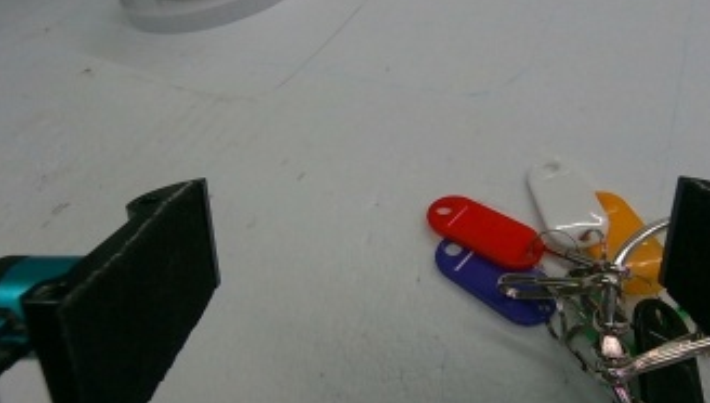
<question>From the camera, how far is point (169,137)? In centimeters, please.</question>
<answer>26.9</answer>
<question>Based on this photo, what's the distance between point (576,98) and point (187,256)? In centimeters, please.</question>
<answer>19.9</answer>
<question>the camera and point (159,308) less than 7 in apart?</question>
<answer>yep</answer>
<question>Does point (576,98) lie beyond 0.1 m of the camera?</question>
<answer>yep</answer>
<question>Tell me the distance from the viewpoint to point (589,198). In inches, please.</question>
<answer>6.8</answer>
